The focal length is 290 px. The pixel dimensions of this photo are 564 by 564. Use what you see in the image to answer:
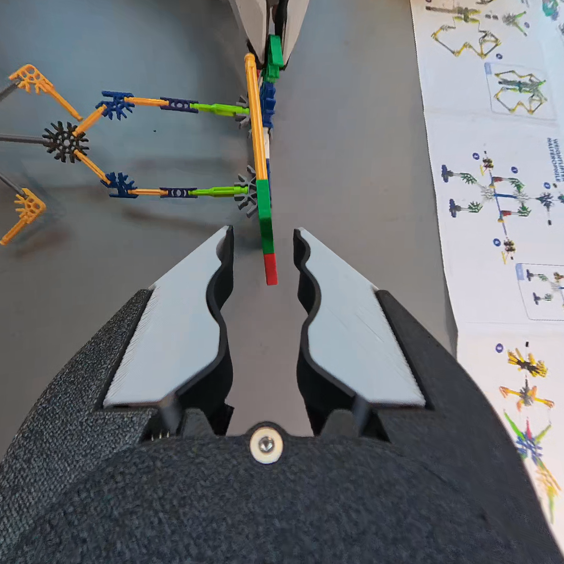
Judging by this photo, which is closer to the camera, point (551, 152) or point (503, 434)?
point (503, 434)

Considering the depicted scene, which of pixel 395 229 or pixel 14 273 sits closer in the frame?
pixel 14 273

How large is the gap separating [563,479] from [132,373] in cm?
29.8

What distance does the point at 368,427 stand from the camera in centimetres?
6.7

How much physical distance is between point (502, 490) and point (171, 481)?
57 mm

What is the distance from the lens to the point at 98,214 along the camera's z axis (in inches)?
7.10

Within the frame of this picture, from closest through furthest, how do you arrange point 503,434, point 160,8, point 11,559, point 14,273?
point 11,559 → point 503,434 → point 14,273 → point 160,8

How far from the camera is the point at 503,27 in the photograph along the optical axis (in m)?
0.28

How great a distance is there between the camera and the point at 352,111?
0.23 m

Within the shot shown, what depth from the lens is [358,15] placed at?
251 millimetres

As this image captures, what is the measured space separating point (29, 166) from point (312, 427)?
9.87 inches

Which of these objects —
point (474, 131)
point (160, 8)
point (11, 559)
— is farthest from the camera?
point (474, 131)

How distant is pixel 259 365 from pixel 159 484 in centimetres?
14.3

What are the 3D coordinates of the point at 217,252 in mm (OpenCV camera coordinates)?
(-26, -12, 114)

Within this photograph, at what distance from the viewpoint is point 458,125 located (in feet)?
0.83

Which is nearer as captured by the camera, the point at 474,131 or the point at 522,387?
the point at 522,387

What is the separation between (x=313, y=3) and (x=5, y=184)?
0.29 metres

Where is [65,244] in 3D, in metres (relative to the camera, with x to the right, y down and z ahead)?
(-0.138, -0.024, 0.174)

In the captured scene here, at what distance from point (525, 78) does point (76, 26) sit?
15.60 inches

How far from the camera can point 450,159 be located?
24.7cm

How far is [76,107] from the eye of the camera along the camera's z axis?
0.19 meters

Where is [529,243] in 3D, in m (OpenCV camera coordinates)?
(0.205, -0.033, 0.249)

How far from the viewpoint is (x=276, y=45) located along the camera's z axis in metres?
0.15
